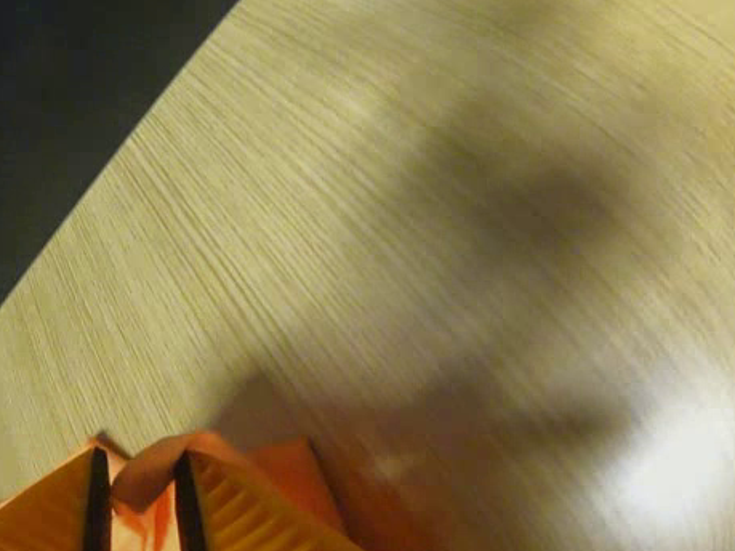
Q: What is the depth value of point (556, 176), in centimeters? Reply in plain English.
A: From the viewpoint of this photo, point (556, 176) is 16.7cm away.
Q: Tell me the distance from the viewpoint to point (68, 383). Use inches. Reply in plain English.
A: From the lens, point (68, 383) is about 9.7in away.
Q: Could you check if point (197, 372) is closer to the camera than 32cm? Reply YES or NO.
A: YES
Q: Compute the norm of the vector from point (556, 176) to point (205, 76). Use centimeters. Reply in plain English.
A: The segment joining point (556, 176) and point (205, 76) has a length of 18.5cm.
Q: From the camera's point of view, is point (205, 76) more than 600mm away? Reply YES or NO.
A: NO
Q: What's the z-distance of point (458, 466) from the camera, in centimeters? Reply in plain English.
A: In camera coordinates, point (458, 466) has a depth of 16.4cm.
